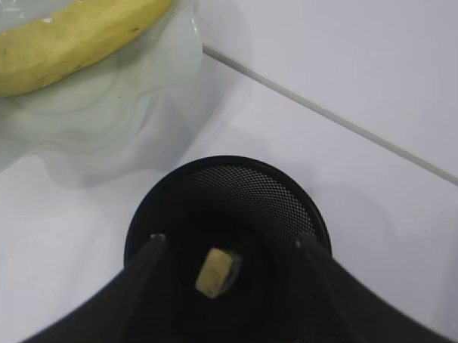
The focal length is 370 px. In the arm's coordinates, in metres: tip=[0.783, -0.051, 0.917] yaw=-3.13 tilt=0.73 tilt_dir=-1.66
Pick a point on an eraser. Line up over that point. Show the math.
Eraser: pixel (215, 273)
Spot straight below the gripper: (210, 260)
Error right in the image ~ 0.003 m
Error up in the image ~ -0.007 m
Image right, in the arm's axes = (cos(yaw), sin(yaw)) = (cos(-3.13), sin(-3.13)) = (-1.000, -0.012)
Image up, in the arm's axes = (-sin(yaw), cos(yaw)) = (0.012, -1.000)
Move = error right * image right + error up * image up = 0.003 * (-1.000, -0.012) + (-0.007) * (0.012, -1.000) = (-0.003, 0.007) m
Target = tip + move = (0.783, -0.051) + (-0.003, 0.007) = (0.780, -0.044) m
Length of the move = sqrt((-0.003)**2 + 0.007**2) = 0.008 m
Lined up to begin with (within 0.02 m)? 0.008 < 0.02, so yes
